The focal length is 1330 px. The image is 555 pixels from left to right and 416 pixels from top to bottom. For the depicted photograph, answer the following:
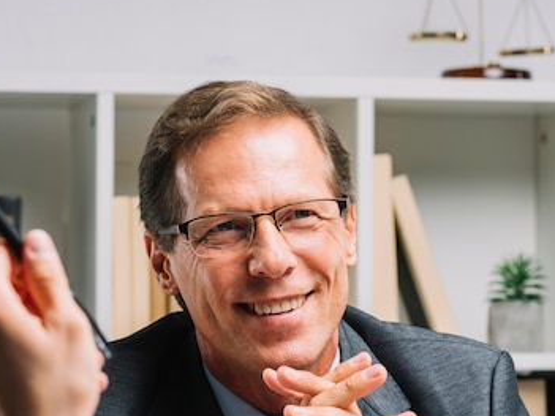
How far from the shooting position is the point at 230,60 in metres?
2.67

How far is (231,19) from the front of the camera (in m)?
2.68

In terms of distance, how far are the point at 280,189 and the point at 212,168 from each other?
0.10 metres

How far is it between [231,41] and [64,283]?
1.98 metres

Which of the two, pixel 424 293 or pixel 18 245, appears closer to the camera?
pixel 18 245

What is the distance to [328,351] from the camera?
1858 millimetres

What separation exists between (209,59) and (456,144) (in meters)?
0.56

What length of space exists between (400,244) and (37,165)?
74cm

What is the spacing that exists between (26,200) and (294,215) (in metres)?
0.99

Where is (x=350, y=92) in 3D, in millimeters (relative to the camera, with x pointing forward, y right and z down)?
(2401, 131, -208)

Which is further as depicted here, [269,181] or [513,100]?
[513,100]

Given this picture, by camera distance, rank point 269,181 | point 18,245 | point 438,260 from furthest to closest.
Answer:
point 438,260 > point 269,181 > point 18,245

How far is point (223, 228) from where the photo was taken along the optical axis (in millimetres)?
1802

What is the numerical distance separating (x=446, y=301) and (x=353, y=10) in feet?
2.08

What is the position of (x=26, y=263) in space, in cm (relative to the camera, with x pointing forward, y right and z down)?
(74, -14, 3)

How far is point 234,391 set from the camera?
1839mm

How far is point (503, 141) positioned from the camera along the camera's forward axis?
111 inches

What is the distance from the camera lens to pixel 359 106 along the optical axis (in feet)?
7.87

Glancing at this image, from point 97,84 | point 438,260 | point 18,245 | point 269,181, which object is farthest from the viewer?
point 438,260

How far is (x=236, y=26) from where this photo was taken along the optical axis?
2.68 metres

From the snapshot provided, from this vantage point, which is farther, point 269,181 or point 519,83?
point 519,83

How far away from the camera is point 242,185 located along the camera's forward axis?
1.80 m

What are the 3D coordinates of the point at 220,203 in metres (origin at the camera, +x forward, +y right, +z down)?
(1.80, -0.08, -0.01)
